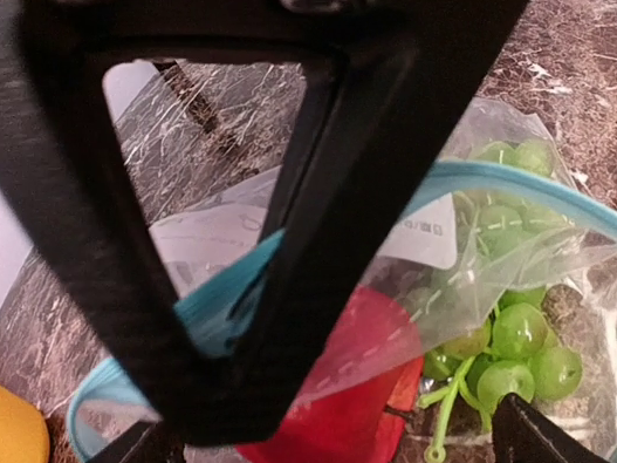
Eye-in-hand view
How far forward along the approach axis does the fruit near (560, 381) sit relative to the gripper's fingertips? [centimetres] Number only.

1.4

Tell me which way, left or right, the TCP should go for the fruit near (560, 381).

right

